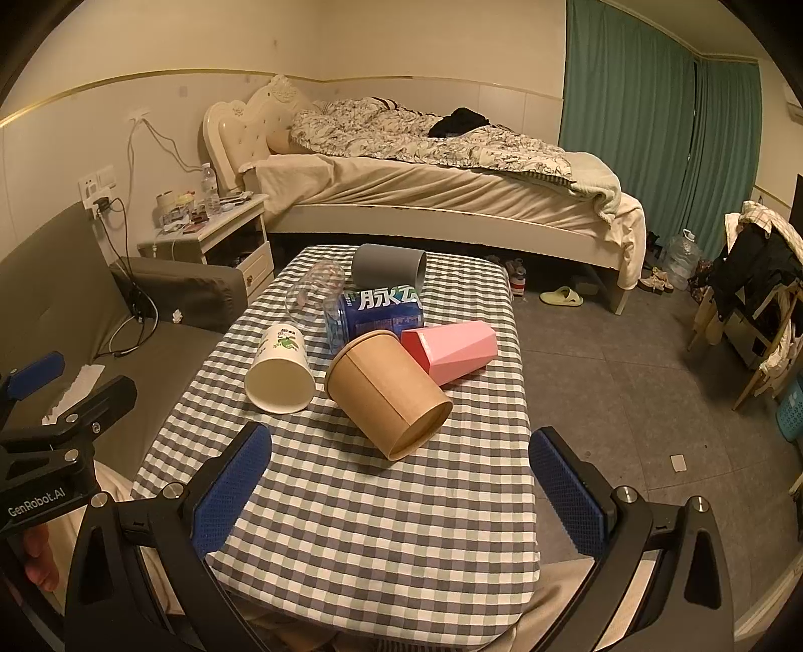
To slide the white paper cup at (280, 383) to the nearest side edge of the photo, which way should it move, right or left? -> Left.
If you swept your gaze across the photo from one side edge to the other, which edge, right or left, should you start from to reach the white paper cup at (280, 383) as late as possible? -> Right.
